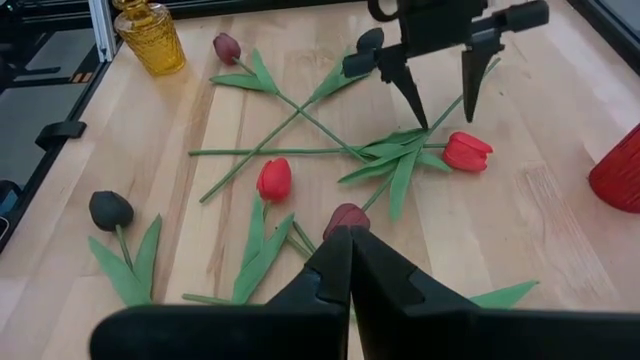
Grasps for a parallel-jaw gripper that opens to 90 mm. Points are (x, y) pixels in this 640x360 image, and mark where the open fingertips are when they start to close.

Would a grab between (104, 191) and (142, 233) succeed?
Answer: Yes

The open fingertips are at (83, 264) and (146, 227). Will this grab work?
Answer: Yes

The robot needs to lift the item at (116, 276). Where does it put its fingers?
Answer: [[82, 273], [163, 227]]

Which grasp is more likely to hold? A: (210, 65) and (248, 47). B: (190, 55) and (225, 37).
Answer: A

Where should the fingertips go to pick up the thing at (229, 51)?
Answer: [[222, 67], [243, 48]]

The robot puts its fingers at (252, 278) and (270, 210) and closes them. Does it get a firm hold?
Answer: No

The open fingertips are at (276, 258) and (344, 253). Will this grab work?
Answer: No

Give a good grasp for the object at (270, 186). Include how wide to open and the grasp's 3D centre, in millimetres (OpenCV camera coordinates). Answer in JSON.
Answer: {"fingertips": [[241, 228], [304, 229]], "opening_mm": 62, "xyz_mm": [-47, 46, 309]}

